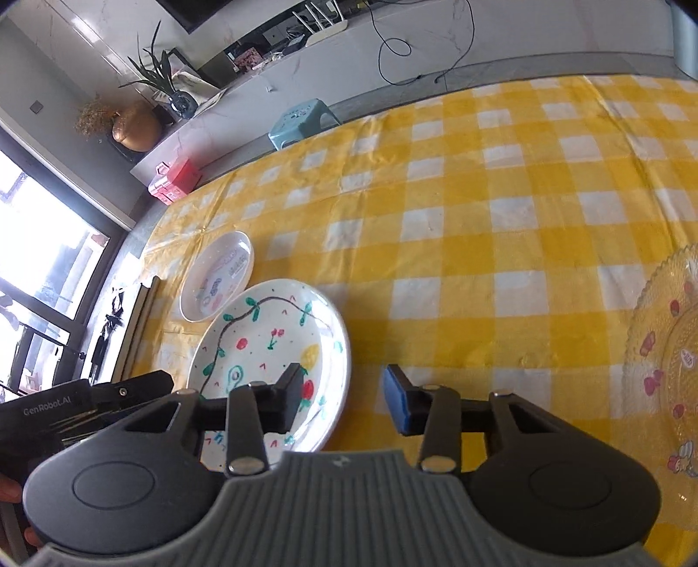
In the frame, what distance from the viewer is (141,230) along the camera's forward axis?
1.880 metres

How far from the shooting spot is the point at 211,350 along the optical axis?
24.4 centimetres

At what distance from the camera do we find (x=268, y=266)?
0.271 m

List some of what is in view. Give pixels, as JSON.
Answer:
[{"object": "clear patterned glass plate", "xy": [668, 371]}]

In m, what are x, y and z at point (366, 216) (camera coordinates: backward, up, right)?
(-0.242, 0.058, 0.017)

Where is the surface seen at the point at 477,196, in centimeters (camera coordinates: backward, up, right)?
(-20.1, 6.5, 9.0)

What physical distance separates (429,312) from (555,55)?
1.336m

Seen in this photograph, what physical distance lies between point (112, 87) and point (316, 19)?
1.410 meters

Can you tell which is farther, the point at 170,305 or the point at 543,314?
the point at 170,305

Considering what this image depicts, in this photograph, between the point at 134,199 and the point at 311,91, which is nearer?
the point at 311,91

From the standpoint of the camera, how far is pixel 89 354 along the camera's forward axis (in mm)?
359

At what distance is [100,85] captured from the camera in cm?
134.8

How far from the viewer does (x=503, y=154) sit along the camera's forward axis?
20.5 cm

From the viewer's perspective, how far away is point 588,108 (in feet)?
0.599

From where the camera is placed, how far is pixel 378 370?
17.9 centimetres

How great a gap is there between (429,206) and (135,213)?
248.6 centimetres

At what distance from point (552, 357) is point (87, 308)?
8.267 ft

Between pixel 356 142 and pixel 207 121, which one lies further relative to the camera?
pixel 207 121
